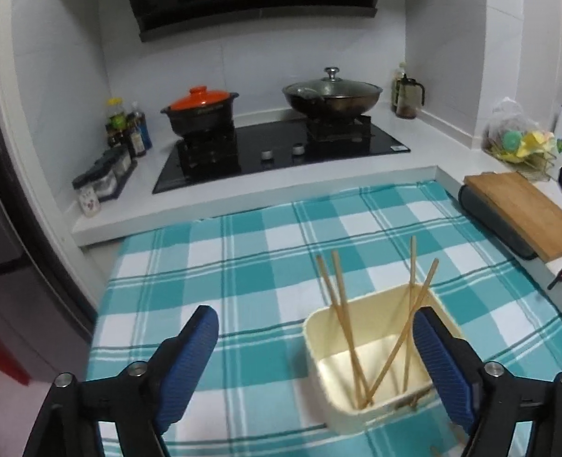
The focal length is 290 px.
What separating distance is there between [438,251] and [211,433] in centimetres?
51.8

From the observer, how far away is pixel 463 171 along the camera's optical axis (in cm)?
66.0

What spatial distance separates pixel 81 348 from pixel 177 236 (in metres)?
0.654

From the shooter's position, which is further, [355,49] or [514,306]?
[355,49]

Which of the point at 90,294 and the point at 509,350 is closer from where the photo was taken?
the point at 509,350

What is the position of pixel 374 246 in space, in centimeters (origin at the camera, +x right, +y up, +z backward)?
(18.7, -3.6, -55.1)

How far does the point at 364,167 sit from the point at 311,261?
0.321 metres

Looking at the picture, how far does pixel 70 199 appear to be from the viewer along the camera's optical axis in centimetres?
63.9

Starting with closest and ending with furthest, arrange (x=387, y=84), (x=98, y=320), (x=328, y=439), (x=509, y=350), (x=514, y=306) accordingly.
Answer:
(x=328, y=439), (x=509, y=350), (x=514, y=306), (x=98, y=320), (x=387, y=84)

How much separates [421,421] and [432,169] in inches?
25.28

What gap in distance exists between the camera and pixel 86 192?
0.637 metres

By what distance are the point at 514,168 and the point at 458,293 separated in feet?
1.805

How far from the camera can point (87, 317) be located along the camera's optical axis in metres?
0.720

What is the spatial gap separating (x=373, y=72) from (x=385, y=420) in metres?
1.227

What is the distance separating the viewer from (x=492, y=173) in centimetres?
59.7

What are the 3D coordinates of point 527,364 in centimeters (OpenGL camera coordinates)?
(38.0, -21.6, -28.5)

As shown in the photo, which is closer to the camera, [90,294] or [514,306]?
[514,306]

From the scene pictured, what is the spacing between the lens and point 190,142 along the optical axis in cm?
83.0

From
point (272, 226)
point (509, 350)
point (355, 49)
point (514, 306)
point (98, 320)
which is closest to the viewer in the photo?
point (509, 350)

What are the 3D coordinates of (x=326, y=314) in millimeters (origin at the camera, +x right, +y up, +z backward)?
(50, -98, -313)

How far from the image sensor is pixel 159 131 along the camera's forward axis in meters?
1.073

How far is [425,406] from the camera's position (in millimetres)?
292

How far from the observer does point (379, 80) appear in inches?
42.65
